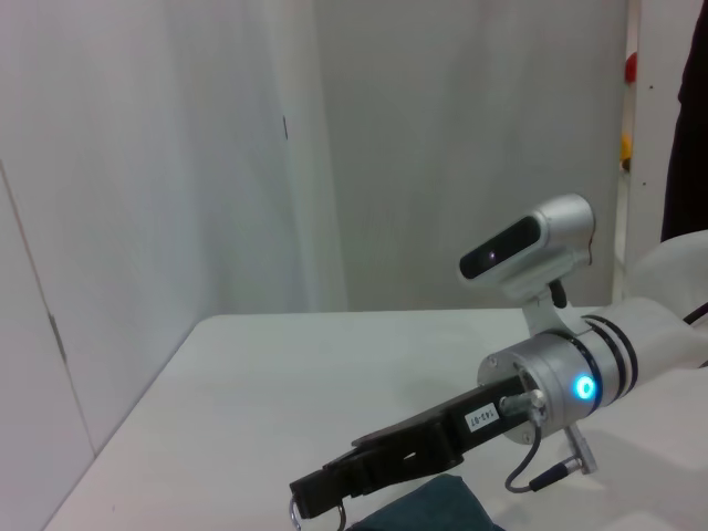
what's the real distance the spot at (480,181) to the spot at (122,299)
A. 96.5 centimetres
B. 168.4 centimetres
A. 96.5 centimetres
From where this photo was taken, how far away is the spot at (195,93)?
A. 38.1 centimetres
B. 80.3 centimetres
B. 80.3 centimetres
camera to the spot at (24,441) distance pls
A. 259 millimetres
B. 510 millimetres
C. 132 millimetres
B. 510 millimetres
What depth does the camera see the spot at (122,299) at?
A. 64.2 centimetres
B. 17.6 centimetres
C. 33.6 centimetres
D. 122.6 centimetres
A. 64.2 centimetres
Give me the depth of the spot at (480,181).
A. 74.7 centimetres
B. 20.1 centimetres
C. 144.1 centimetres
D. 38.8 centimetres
C. 144.1 centimetres
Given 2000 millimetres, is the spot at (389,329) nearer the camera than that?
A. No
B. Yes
B. Yes
